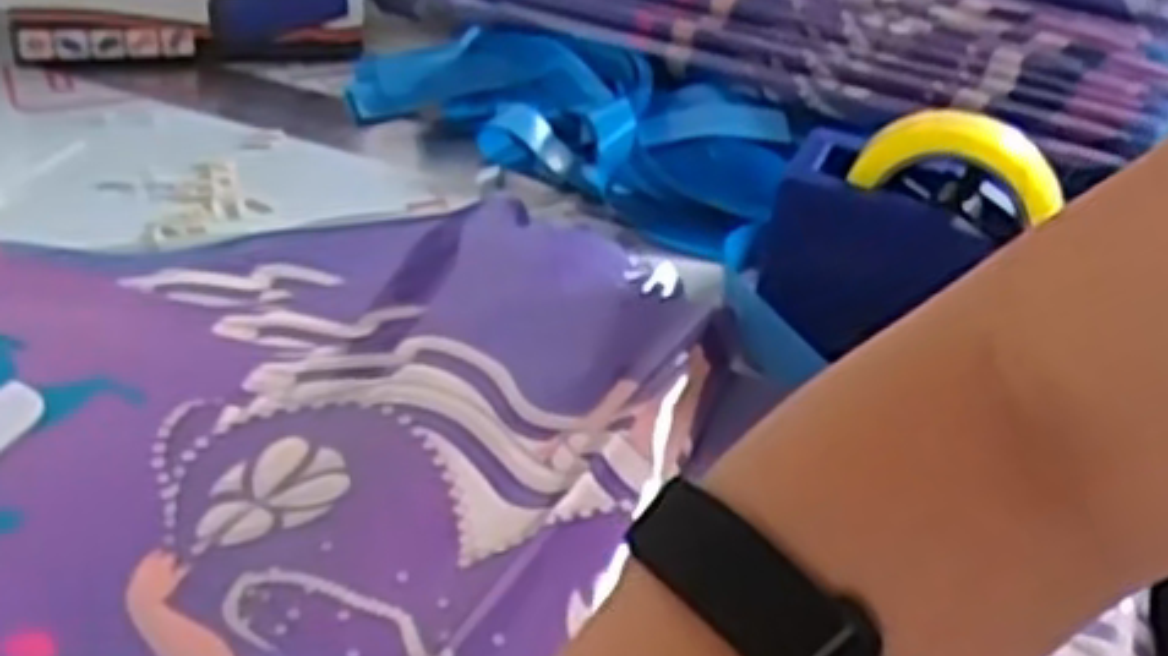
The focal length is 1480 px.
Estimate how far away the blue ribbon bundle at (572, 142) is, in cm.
89.8
